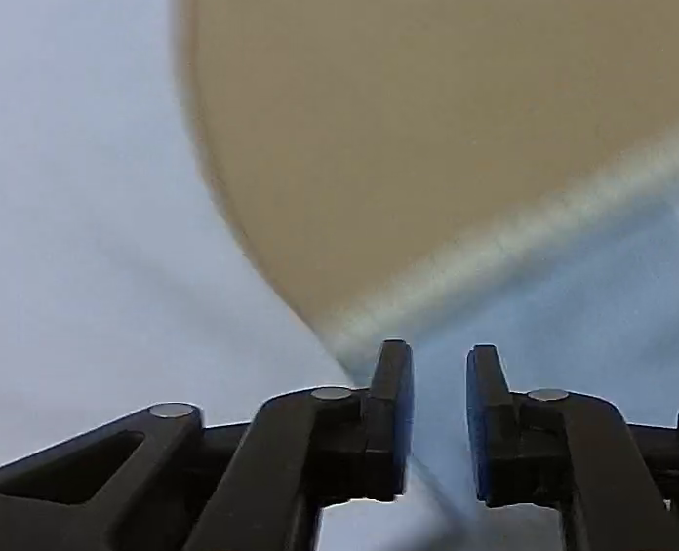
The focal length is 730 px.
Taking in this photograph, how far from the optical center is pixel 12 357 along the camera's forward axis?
0.30 meters

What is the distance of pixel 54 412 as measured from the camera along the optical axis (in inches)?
10.87

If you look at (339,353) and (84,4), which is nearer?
(339,353)

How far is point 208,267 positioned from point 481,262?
10.5cm

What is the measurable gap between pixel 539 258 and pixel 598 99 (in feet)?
0.23

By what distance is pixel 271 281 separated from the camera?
0.891 ft

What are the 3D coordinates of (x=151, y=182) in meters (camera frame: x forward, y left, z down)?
(0.311, 0.083, -0.039)

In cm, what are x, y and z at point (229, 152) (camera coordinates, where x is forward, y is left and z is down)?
(30.8, 4.8, -5.2)

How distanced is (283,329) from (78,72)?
203 millimetres

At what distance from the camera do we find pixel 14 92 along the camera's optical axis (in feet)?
1.23

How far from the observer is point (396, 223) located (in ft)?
0.86

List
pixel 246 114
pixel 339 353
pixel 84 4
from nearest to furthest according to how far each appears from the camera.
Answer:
pixel 339 353
pixel 246 114
pixel 84 4

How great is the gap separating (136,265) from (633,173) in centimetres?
19.6

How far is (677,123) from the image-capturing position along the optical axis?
0.779 feet

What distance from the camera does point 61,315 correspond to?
29.5cm

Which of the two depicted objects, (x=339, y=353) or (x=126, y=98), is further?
(x=126, y=98)

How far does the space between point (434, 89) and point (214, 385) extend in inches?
5.64

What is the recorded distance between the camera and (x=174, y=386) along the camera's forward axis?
0.859ft

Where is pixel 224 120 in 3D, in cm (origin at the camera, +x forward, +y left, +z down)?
(31.7, 5.2, -6.7)

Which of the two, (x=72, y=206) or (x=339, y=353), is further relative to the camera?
(x=72, y=206)

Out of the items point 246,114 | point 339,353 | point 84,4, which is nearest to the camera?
point 339,353

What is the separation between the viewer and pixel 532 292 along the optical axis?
0.763 ft

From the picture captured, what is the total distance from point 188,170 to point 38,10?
194 mm
